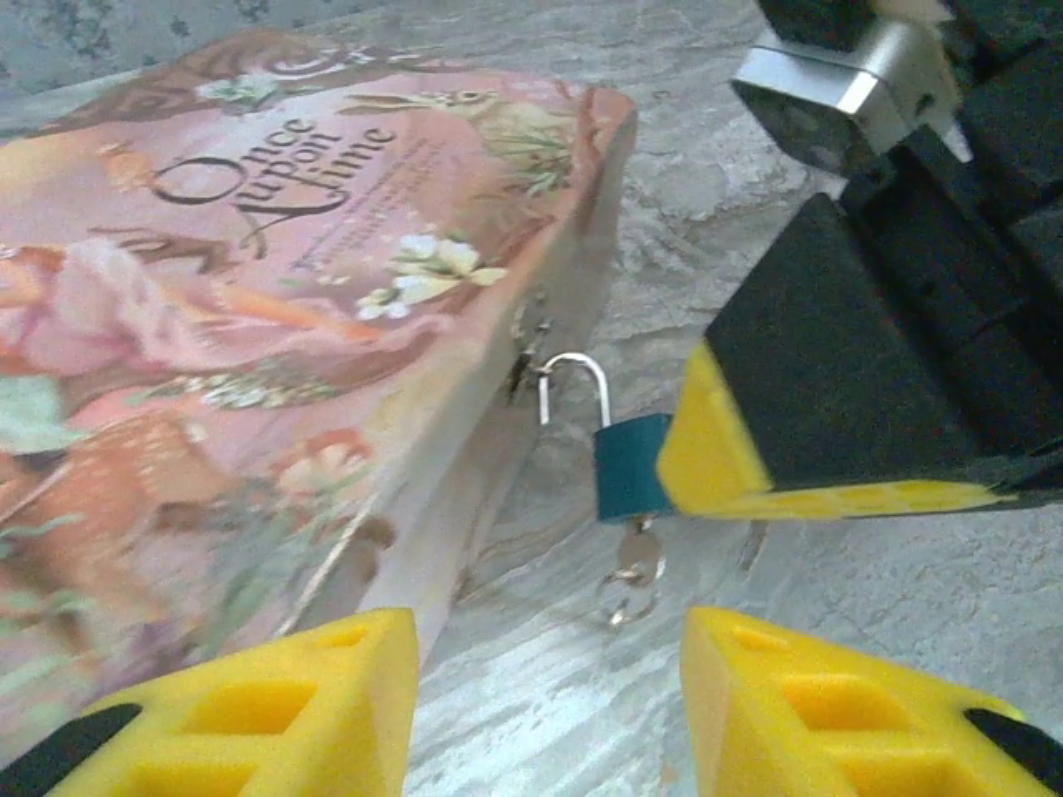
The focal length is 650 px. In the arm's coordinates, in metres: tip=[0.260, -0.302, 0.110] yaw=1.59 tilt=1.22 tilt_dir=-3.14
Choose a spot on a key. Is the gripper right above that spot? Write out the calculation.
Key: at (635, 557)
Going straight down, the gripper lands at: (547, 673)
Offset right in the image ≈ 0.024 m
Offset up in the image ≈ 0.049 m
Image right, in the arm's axes = (cos(yaw), sin(yaw)) = (cos(1.59), sin(1.59)) = (-0.019, 1.000)
Image up, in the arm's axes = (-sin(yaw), cos(yaw)) = (-1.000, -0.019)
Move = offset right × image right + offset up × image up = 0.024 × (-0.019, 1.000) + 0.049 × (-1.000, -0.019) = (-0.049, 0.023) m
New position = tip + move = (0.260, -0.302) + (-0.049, 0.023) = (0.211, -0.279) m
Distance to move = √((-0.049)² + 0.023²) = 0.054 m
Lined up (within 0.02 m)? 0.054 ≥ 0.02, so no
